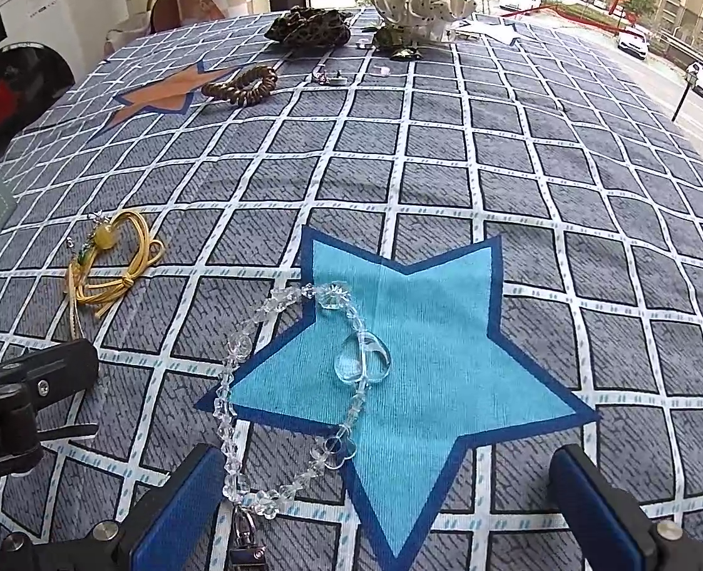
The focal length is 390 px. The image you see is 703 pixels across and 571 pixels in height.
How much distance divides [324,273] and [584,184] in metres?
0.16

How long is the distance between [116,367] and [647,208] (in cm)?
28.4

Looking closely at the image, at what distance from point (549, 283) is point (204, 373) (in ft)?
0.46

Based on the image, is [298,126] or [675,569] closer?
[675,569]

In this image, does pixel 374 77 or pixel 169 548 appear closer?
pixel 169 548

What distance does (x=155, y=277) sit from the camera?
0.16m

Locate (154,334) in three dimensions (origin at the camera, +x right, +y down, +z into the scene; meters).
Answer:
(-0.080, 0.017, 0.141)

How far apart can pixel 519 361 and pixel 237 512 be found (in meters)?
0.11

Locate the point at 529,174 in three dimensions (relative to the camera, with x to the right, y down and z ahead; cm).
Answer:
(9.7, -6.4, 19.2)

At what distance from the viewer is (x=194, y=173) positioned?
0.20 meters

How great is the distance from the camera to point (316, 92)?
0.26 m

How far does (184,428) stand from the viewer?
0.384ft

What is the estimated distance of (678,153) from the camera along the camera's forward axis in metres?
0.22

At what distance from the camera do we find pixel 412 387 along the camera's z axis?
12.2 cm

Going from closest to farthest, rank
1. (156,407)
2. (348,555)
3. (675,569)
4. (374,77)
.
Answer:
(675,569) < (348,555) < (156,407) < (374,77)

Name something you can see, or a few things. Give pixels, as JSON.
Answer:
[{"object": "crystal chain", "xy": [270, 413]}]

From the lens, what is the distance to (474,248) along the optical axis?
0.520ft

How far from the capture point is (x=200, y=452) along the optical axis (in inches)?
3.72
